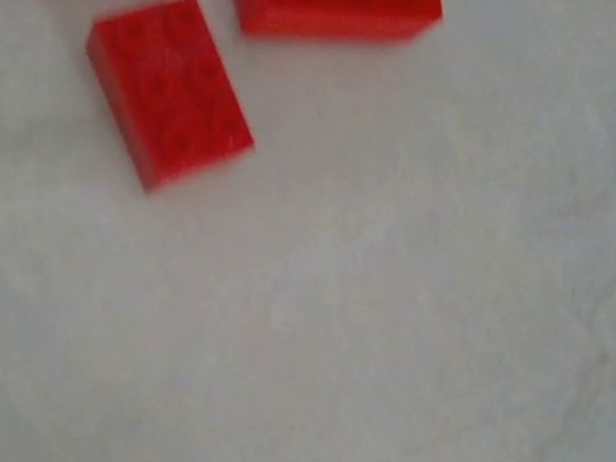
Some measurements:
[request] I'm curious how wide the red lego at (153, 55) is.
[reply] My estimate is 1.3 inches.
